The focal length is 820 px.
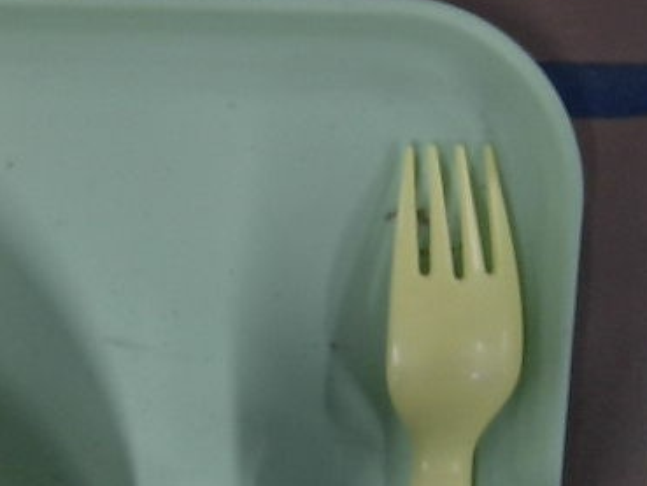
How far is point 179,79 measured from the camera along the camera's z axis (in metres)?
0.154

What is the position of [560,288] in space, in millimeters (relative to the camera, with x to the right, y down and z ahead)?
(44, 8, 151)

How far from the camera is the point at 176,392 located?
159 millimetres

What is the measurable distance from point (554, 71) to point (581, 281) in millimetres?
41

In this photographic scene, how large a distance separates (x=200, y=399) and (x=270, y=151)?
0.165 ft

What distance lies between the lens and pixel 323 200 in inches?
6.18

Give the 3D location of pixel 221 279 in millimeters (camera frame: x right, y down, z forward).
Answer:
(-20, 7, 157)

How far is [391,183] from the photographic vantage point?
157 mm

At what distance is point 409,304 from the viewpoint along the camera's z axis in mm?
150

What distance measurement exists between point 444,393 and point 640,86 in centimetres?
7.0

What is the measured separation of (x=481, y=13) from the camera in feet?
0.515

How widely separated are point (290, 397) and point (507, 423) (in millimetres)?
43

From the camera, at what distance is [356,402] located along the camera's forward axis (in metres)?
0.161

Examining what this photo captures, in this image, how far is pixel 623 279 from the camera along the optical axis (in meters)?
0.162

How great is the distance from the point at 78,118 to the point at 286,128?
39mm

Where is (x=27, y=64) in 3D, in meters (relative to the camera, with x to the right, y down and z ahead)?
(-0.055, -0.033, 0.153)

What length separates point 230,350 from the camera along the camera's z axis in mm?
159

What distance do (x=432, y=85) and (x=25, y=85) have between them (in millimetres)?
75
